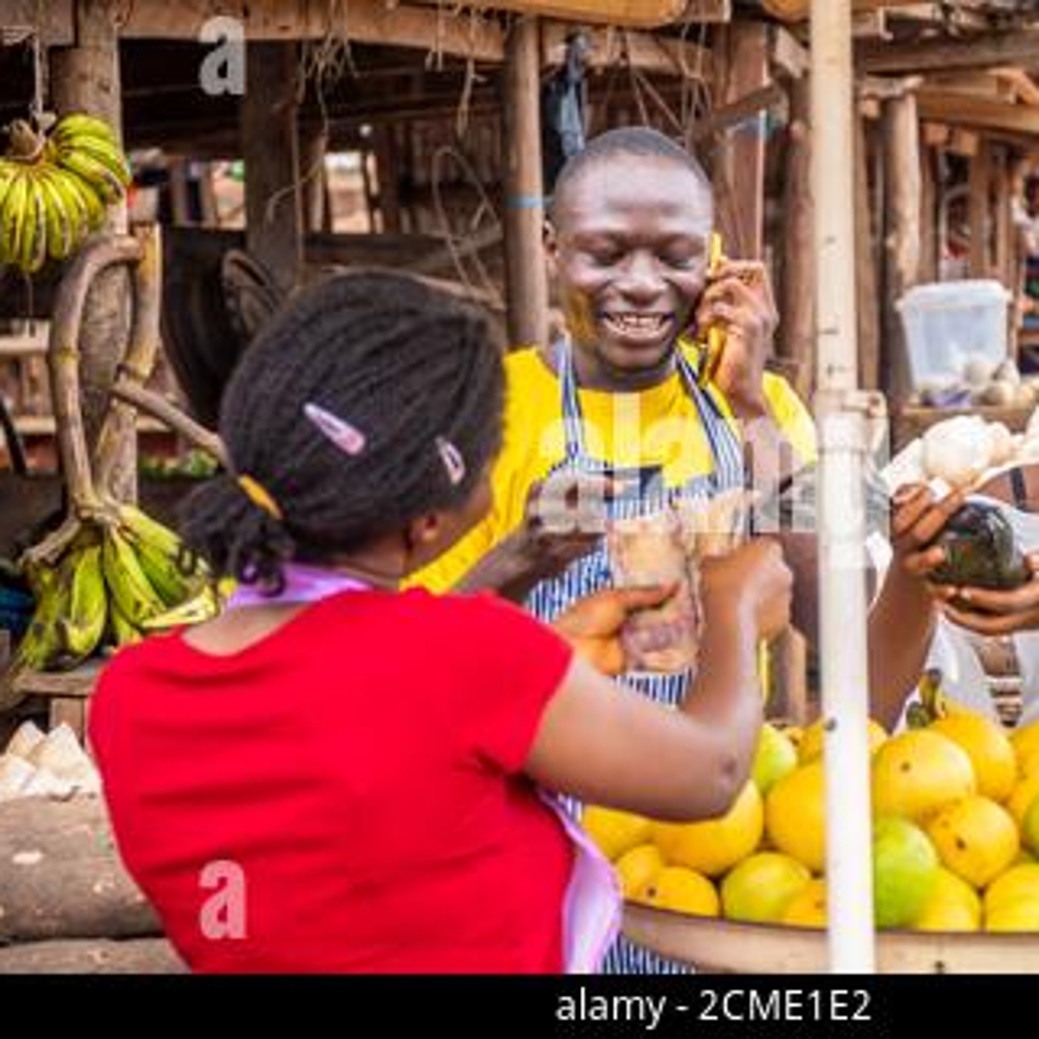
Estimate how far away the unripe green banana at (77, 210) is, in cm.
496.9
